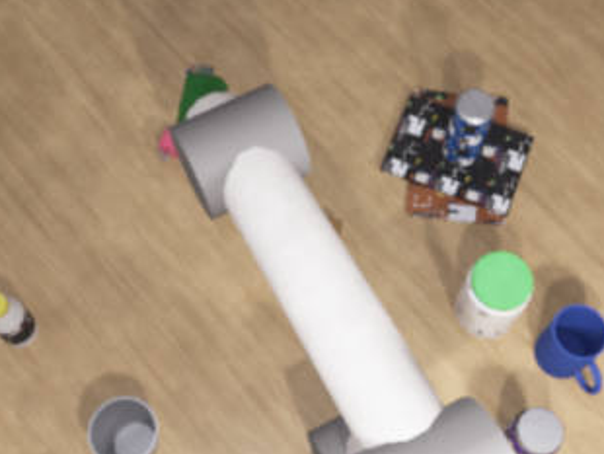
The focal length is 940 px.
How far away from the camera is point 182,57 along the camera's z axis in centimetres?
143.7

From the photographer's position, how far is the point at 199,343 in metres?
1.27

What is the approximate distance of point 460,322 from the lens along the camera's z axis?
4.145 feet

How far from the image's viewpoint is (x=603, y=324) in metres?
1.17

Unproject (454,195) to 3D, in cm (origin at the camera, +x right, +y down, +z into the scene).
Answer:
(21.8, -4.4, 133.0)

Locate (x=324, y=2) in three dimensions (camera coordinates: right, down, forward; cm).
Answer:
(3.6, -35.3, 147.4)

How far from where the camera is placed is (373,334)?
807mm

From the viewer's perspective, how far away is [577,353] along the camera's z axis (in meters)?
1.25

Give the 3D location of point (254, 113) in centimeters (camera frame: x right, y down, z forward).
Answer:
(-4.7, -11.2, 93.2)

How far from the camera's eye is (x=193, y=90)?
3.422 ft

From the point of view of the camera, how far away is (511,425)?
110.4 cm

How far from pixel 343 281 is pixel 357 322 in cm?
4.4

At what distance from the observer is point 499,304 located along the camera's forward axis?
3.767 ft
